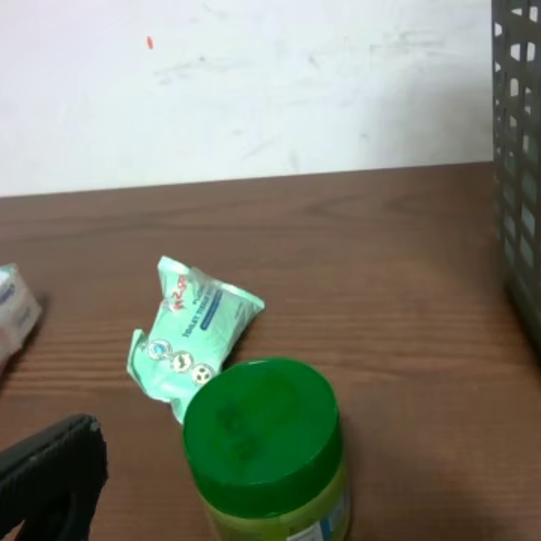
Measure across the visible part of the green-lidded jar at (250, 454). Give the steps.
True size ≈ 6.2 cm
Edges: (188, 460), (342, 446)
Apparent size = √((342 - 188)² + (460 - 446)²) = 155 px
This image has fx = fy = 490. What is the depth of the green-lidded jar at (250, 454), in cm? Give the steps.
Distance from the camera = focal length · true size / apparent size = 490 · 6.2 / 155 = 19.6 cm
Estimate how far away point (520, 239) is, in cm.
31.2
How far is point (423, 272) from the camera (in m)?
0.425
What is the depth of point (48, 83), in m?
0.556
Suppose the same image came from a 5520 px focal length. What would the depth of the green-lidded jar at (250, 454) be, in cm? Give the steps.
Distance from the camera = focal length · true size / apparent size = 5520 · 6.2 / 155 = 220.8 cm
